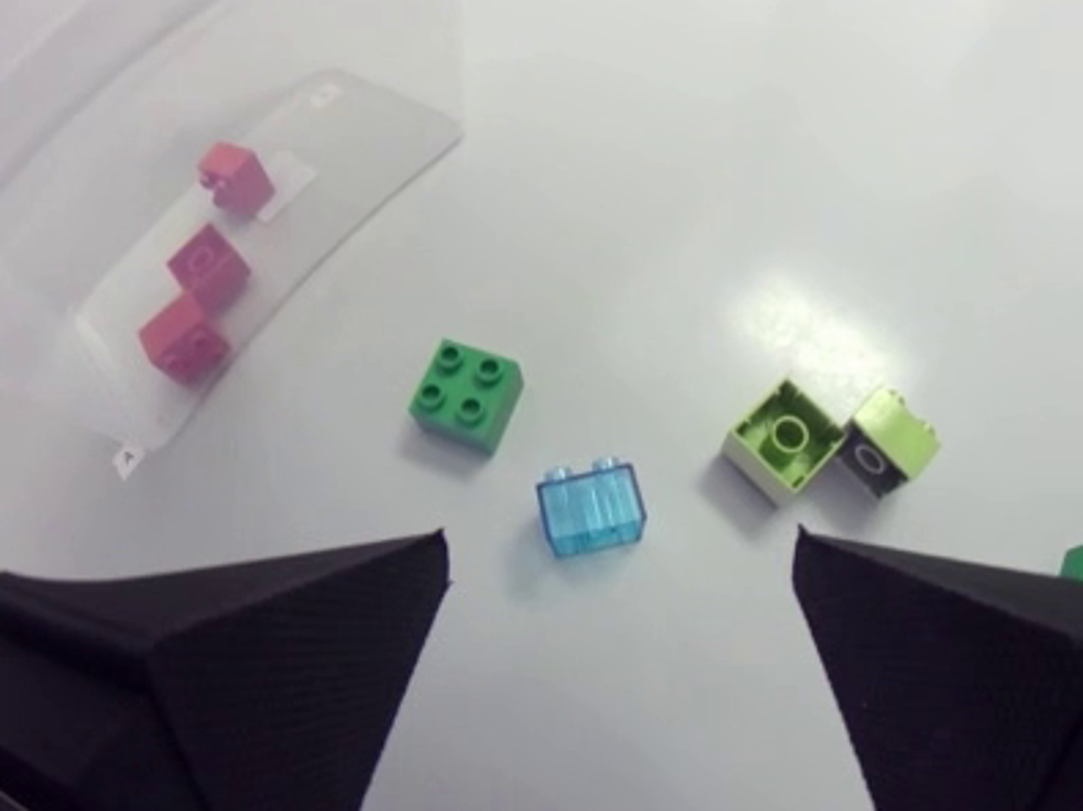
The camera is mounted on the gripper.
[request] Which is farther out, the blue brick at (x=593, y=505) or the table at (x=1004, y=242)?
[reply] The table
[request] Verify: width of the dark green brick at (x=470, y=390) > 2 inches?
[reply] No
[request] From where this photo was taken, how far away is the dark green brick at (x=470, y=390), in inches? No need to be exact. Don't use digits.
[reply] Nine inches
